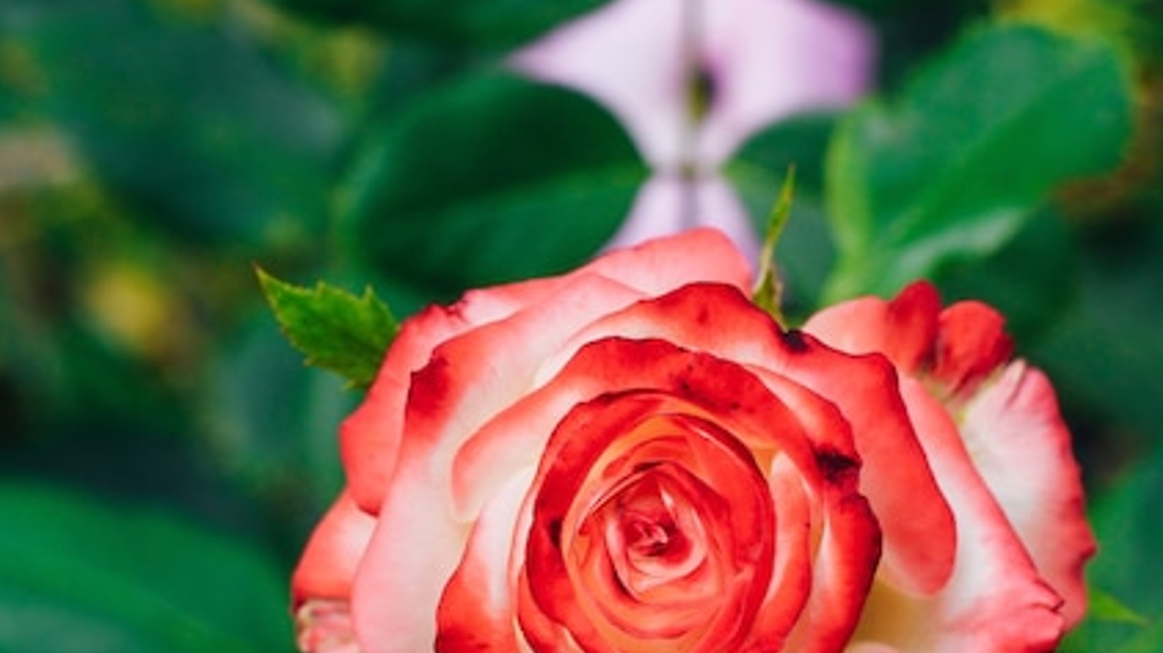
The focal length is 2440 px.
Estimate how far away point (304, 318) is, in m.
0.27
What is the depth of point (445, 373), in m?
0.26
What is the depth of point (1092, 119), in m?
0.34
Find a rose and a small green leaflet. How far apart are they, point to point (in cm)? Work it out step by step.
Rose: pixel (687, 579), depth ~ 26.0 cm
Small green leaflet: pixel (770, 241), depth ~ 27.7 cm
Difference in the image plane ~ 3.9 cm
Depth difference = 27.7 - 26.0 = 1.7 cm
Distance = sqrt(difference in the image plane**2 + depth difference**2) = sqrt(3.9**2 + 1.7**2) = 4.3 cm
